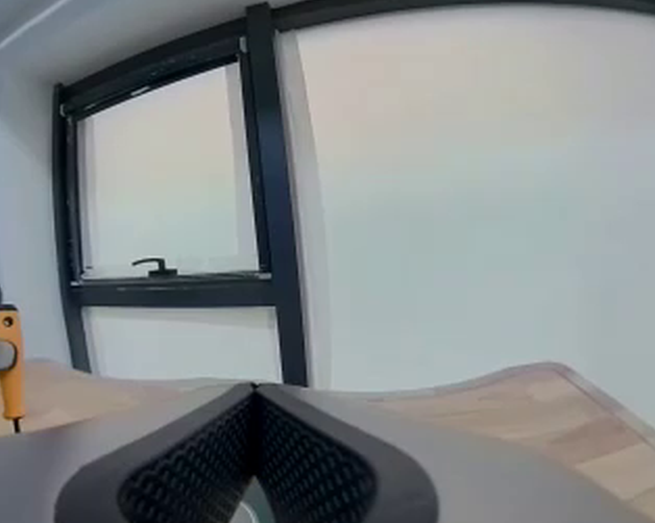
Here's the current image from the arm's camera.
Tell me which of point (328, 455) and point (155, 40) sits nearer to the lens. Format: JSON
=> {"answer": "point (328, 455)"}
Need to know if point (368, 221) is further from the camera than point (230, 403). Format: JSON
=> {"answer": true}
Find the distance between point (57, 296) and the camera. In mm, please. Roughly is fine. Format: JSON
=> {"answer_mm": 885}
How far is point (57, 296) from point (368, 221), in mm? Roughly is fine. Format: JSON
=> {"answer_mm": 1105}
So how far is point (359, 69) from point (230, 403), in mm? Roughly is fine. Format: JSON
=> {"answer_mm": 975}
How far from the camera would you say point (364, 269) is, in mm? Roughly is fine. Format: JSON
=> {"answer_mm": 912}
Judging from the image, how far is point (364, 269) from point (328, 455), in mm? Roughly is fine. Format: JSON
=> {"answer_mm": 840}
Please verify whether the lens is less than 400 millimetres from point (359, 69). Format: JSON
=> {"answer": false}
